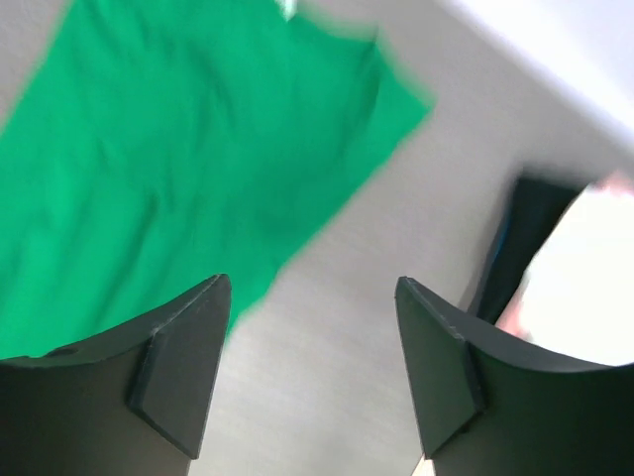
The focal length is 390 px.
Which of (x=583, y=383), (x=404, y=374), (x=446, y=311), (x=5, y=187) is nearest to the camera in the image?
(x=583, y=383)

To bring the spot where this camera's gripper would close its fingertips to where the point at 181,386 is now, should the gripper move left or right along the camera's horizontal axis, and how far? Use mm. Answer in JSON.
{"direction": "left", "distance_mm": 32}

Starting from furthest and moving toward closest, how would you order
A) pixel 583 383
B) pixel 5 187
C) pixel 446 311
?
pixel 5 187 → pixel 446 311 → pixel 583 383

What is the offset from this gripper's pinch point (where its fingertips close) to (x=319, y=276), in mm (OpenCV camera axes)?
(4, 13, 161)

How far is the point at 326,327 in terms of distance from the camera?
0.313 m

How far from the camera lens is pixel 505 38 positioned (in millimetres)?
332

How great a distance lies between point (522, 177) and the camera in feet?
1.107

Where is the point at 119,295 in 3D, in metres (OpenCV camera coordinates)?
(-0.142, 0.041, 0.275)

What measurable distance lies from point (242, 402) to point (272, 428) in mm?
34

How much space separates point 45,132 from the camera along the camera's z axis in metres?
0.266

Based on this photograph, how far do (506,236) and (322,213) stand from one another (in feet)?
0.515

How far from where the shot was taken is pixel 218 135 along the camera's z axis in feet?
0.927

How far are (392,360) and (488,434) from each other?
264 millimetres

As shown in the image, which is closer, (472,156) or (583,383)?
(583,383)

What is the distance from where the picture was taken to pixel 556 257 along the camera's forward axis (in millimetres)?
272

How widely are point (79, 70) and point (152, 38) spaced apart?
2.16 inches

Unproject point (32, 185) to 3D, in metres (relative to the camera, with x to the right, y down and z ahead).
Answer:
(-0.198, -0.036, 0.265)

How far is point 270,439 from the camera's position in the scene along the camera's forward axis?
0.309 meters

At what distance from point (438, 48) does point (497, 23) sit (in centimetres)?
6.1

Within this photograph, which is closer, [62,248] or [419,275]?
[62,248]

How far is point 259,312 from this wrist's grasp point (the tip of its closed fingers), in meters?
0.165

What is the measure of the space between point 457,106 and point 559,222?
0.409ft

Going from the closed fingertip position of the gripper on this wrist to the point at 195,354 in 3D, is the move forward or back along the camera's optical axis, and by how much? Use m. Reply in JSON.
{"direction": "back", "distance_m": 0.040}

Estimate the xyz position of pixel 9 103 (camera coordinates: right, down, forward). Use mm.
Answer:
(-213, -92, 264)

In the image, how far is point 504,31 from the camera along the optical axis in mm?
331

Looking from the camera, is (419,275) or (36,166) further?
(419,275)

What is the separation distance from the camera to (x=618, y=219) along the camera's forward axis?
25.6cm
